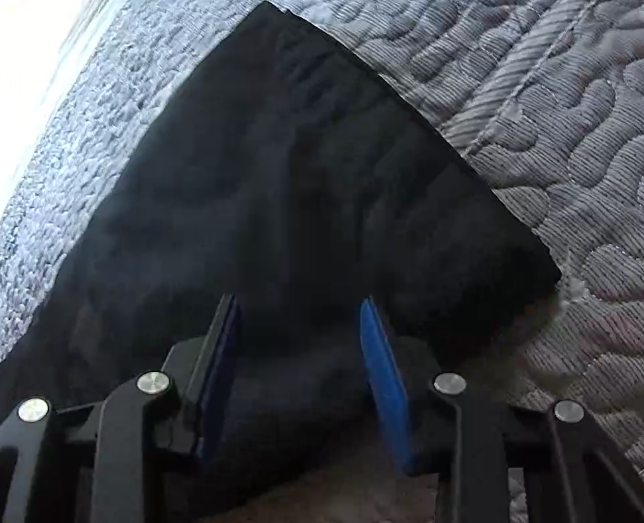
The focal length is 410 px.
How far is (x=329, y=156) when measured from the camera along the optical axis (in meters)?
0.148

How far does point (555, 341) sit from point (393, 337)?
6.7cm

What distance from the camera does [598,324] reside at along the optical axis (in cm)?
11.3

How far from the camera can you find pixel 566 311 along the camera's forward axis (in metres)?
0.122

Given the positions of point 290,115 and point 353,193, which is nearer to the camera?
point 353,193

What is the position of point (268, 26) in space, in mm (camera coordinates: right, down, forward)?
(-27, -121, 184)

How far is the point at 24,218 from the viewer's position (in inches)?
20.26

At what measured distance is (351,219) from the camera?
0.456 ft

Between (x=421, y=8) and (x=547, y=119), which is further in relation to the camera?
(x=421, y=8)

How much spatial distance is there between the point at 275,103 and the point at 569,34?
0.139 m

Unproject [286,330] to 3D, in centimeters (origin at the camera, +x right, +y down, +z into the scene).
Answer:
(-1.2, 2.5, 14.5)

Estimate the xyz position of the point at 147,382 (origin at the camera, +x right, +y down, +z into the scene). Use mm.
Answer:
(-36, 27, 78)

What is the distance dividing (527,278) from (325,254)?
6.9 cm

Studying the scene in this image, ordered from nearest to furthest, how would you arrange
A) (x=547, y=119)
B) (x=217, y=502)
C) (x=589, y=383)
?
(x=589, y=383) → (x=547, y=119) → (x=217, y=502)

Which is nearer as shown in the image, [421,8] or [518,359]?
[518,359]

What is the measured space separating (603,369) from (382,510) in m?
0.097

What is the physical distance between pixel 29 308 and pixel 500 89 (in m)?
0.480

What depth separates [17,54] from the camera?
4.591 feet

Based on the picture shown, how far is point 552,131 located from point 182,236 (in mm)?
166

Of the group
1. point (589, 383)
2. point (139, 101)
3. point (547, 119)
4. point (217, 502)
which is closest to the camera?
point (589, 383)

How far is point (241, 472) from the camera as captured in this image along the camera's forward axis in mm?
148

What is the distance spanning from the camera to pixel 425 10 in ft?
0.574

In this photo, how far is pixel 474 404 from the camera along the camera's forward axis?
0.245 ft
